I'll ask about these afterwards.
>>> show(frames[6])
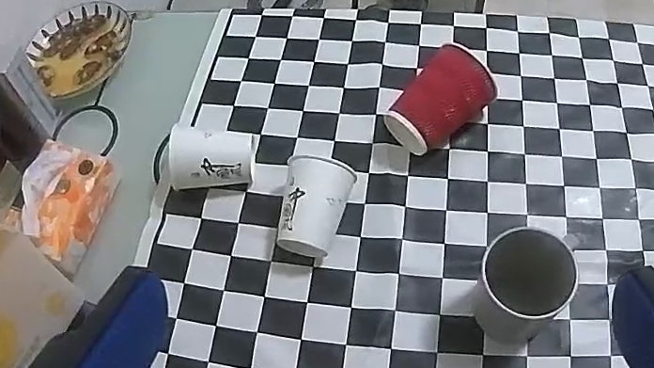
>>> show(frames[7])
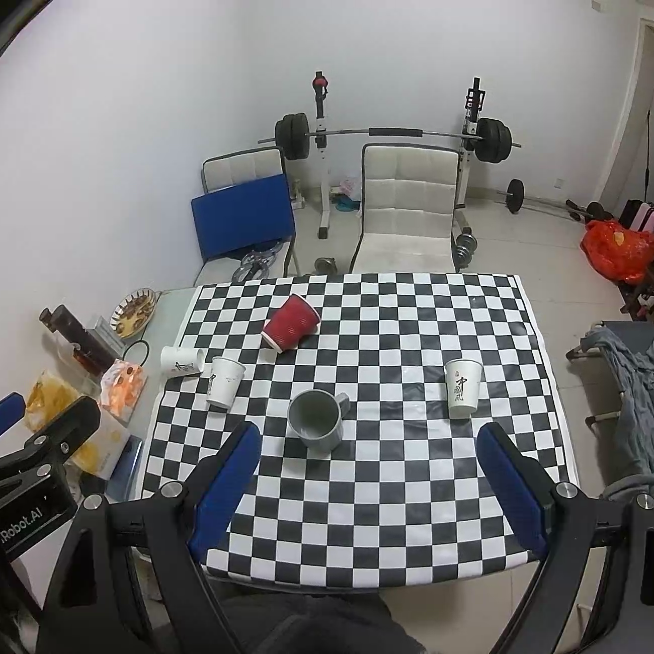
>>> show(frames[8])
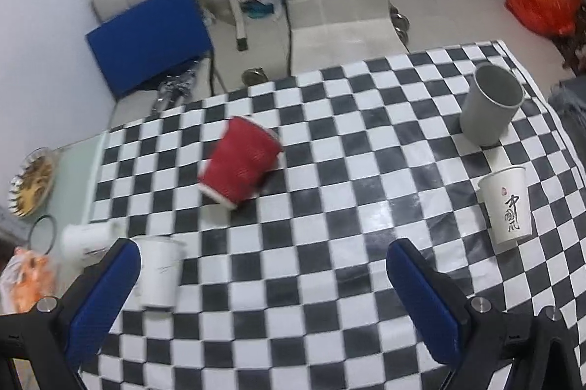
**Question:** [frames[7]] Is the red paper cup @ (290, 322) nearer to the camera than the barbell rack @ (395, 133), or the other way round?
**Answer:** the red paper cup

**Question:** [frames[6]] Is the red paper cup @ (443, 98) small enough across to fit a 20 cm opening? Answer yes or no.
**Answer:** yes

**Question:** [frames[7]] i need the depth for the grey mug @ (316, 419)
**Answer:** about 51 cm

